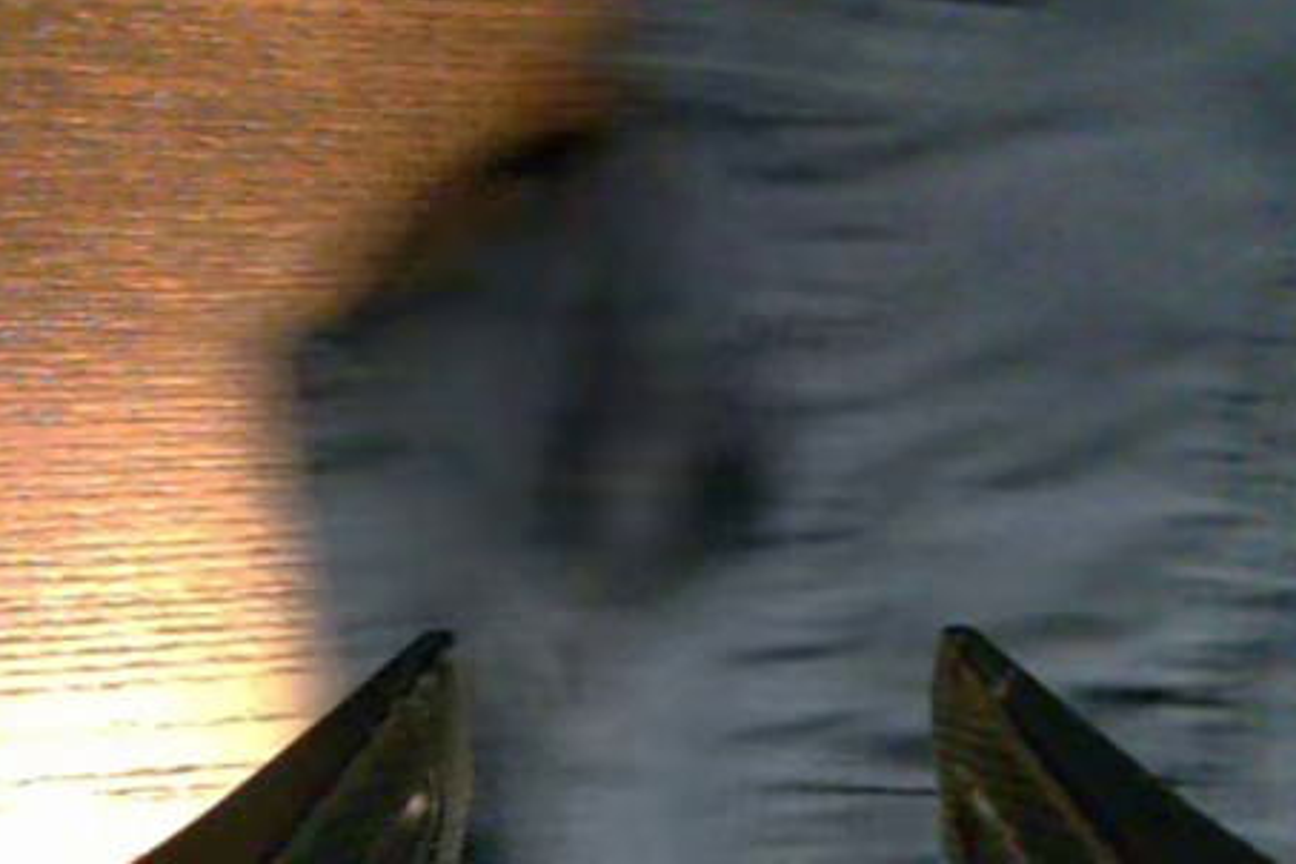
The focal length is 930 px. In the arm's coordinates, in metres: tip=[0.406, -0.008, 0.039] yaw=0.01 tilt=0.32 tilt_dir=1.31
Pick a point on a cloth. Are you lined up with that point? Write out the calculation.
Cloth: at (1042, 310)
Going straight down, the gripper lands at: (671, 521)
Offset right in the image ≈ 0.056 m
Offset up in the image ≈ 0.033 m
Image right, in the arm's axes = (cos(yaw), sin(yaw)) = (cos(0.01), sin(0.01)) = (1.000, 0.010)
Image up, in the arm's axes = (-sin(yaw), cos(yaw)) = (-0.010, 1.000)
Move = offset right × image right + offset up × image up = 0.056 × (1.000, 0.010) + 0.033 × (-0.010, 1.000) = (0.056, 0.034) m
Goal = tip + move = (0.406, -0.008) + (0.056, 0.034) = (0.462, 0.026) m
Distance to move = √(0.056² + 0.034²) = 0.066 m
Lined up (within 0.02 m)? 0.066 ≥ 0.02, so no
